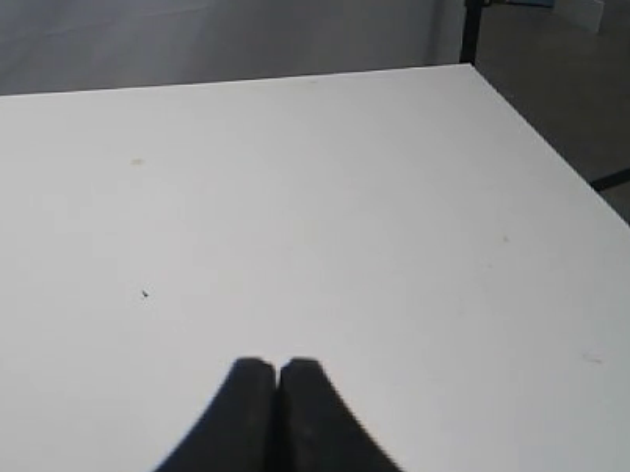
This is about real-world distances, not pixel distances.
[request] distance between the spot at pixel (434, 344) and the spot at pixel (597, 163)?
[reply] 190.0 centimeters.
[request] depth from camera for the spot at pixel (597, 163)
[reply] 215.0 centimeters.
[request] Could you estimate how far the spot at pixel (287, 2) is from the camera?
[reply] 112.7 centimeters.
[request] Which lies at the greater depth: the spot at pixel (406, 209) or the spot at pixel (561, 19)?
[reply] The spot at pixel (561, 19).
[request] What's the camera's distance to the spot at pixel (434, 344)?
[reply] 40.1 centimeters.
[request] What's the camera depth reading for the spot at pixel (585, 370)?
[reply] 38.9 centimeters.
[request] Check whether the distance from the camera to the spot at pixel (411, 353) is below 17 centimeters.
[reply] No.
